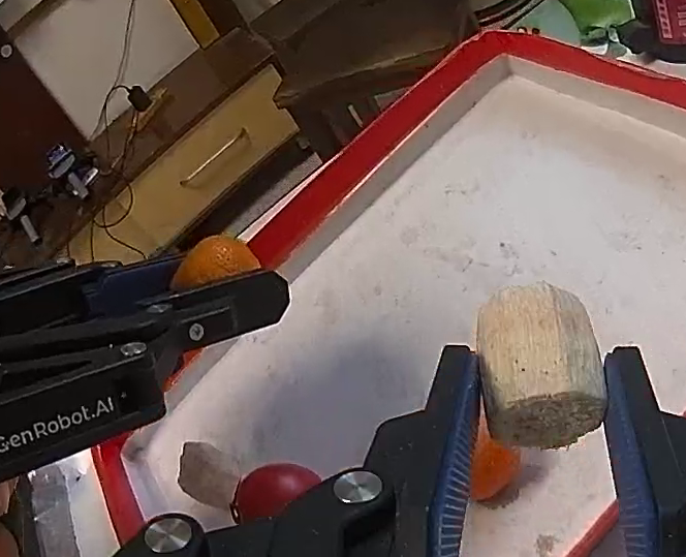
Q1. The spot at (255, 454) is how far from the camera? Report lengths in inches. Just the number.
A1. 10.7

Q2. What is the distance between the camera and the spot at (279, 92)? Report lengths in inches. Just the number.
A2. 46.5

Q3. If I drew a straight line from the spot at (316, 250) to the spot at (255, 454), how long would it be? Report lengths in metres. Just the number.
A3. 0.106

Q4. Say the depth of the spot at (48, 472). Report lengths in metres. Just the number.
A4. 0.323

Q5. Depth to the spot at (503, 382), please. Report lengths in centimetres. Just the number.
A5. 11.6

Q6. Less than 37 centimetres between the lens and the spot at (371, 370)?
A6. Yes

